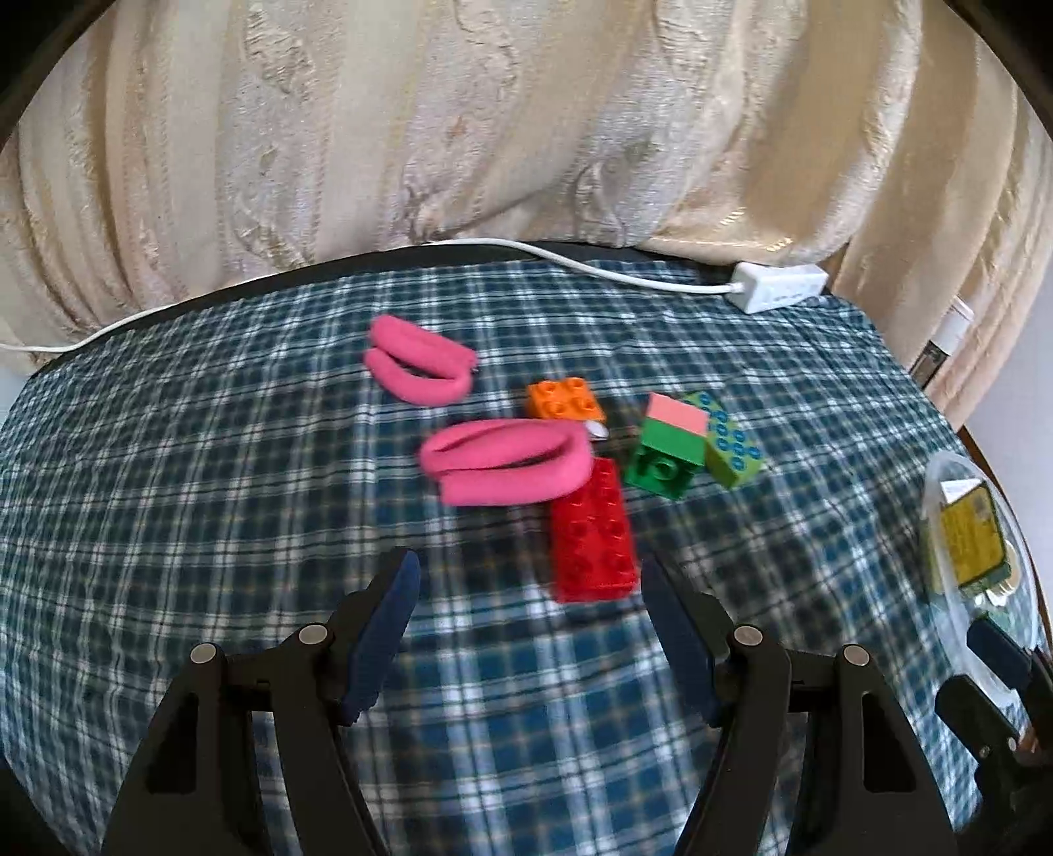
Along its longest axis, the pink toy at 469,455 measures 7.6 cm.
In the real scene, the pink toy at 469,455 and the long green studded block at 732,453 are separated by 13.9 cm, point to point.
The span of the red block at 593,557 from edge to edge is 3.2 cm.
